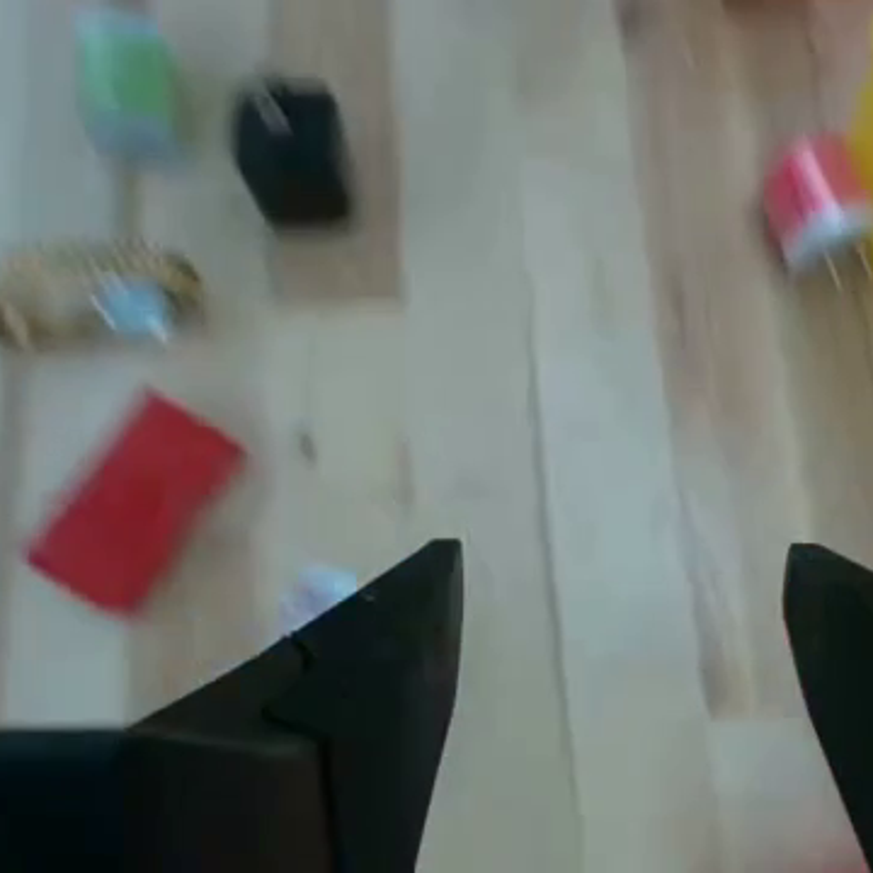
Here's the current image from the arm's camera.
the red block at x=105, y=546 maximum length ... 61 mm
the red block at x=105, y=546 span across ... 34 mm
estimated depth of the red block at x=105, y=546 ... 231 mm
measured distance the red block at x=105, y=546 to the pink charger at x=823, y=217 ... 248 mm
